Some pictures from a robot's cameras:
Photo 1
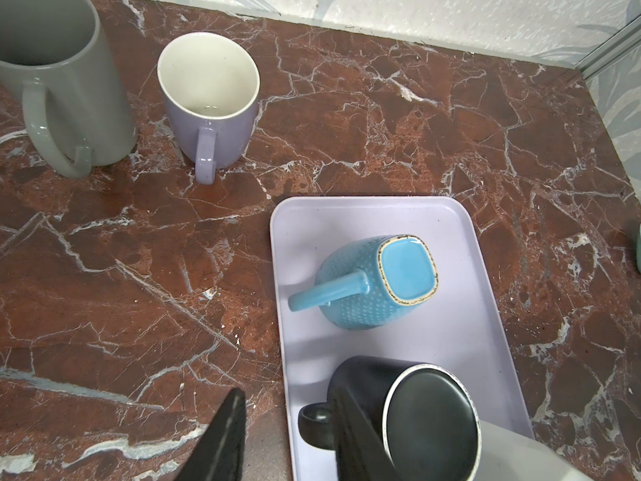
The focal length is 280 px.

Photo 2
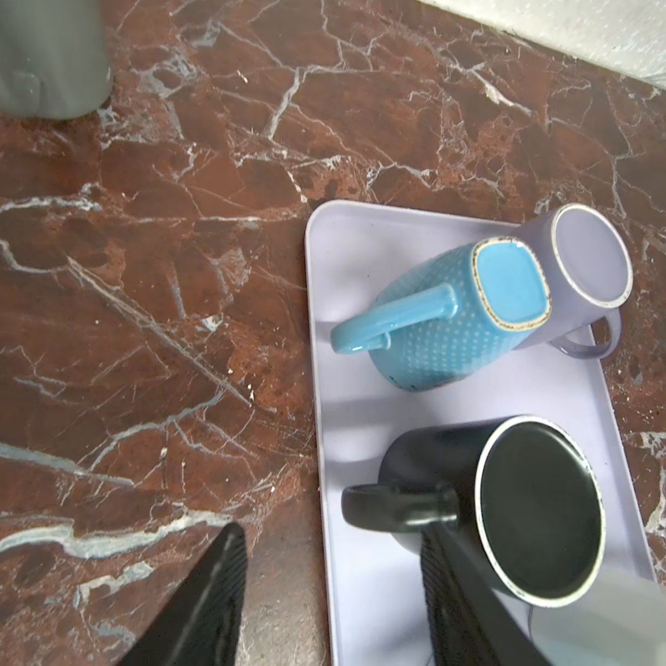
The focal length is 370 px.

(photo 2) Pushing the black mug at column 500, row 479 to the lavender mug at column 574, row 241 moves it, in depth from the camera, farther
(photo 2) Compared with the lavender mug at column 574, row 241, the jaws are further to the left in the image.
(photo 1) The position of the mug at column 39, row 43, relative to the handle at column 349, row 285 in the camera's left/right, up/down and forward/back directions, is 0.256m left, 0.187m up and 0.011m forward.
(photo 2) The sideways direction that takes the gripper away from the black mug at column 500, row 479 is left.
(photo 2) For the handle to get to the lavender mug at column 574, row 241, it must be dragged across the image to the right.
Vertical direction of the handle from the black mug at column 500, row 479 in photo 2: up
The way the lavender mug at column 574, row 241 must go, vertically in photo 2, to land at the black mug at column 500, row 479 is down.
